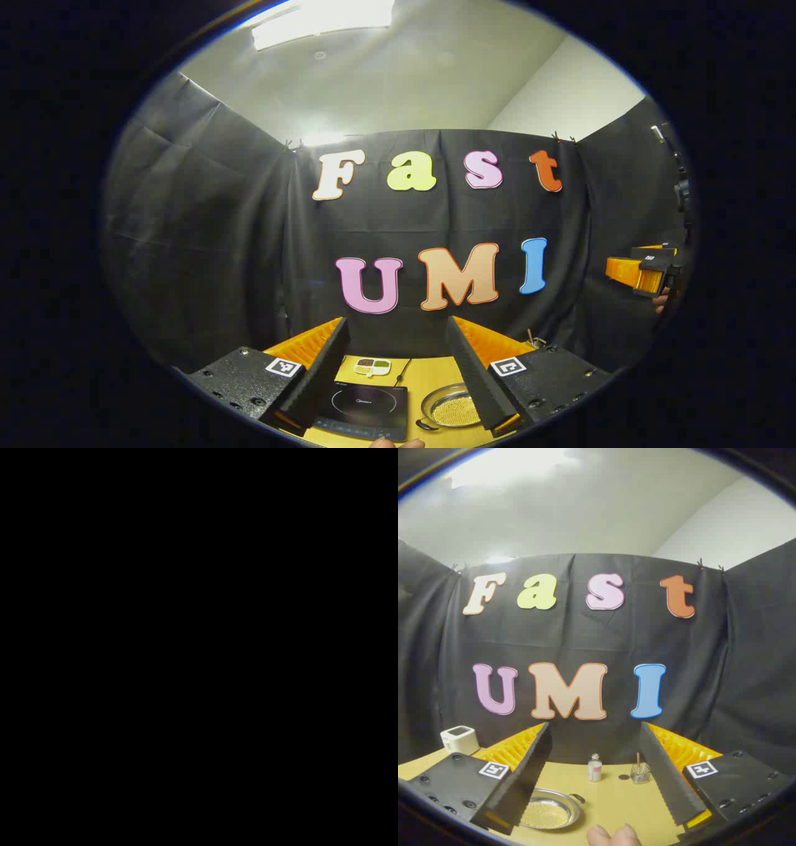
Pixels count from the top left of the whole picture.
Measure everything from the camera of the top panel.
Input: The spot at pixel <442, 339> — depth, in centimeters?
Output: It's about 76.0 centimeters away.
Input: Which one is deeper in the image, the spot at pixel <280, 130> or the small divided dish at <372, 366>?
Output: The spot at pixel <280, 130> lies farther out.
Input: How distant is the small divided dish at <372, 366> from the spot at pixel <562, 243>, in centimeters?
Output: I'd say 113.2 centimeters.
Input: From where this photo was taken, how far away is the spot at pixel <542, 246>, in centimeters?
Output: Somewhere near 75.5 centimeters.
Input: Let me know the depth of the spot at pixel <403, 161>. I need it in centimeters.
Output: 94.2 centimeters from the camera.
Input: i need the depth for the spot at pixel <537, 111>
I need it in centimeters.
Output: About 96.3 centimeters from the camera.
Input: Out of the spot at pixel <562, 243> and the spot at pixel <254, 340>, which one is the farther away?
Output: The spot at pixel <562, 243> is further.
